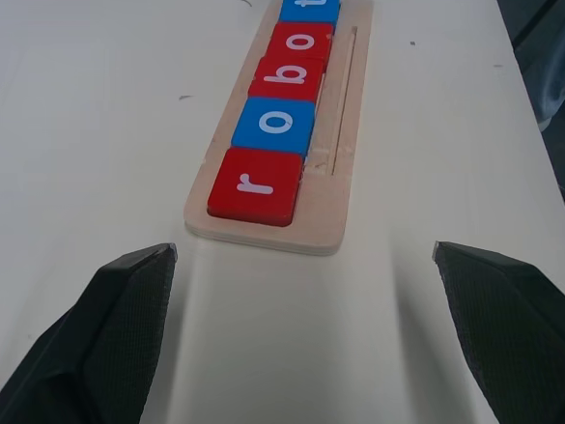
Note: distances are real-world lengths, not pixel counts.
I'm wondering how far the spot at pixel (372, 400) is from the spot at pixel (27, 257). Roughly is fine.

I get 13 centimetres.

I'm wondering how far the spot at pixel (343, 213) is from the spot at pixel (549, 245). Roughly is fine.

I get 7 centimetres.

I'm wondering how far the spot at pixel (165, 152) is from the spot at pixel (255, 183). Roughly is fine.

I get 5 centimetres.

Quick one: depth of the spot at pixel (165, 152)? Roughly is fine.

Its depth is about 17 centimetres.

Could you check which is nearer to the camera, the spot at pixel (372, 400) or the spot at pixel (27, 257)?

The spot at pixel (372, 400) is closest.

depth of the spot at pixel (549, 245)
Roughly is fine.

Approximately 14 centimetres.

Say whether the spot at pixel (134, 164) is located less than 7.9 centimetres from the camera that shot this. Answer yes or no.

no

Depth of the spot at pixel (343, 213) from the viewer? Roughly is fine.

Approximately 14 centimetres.

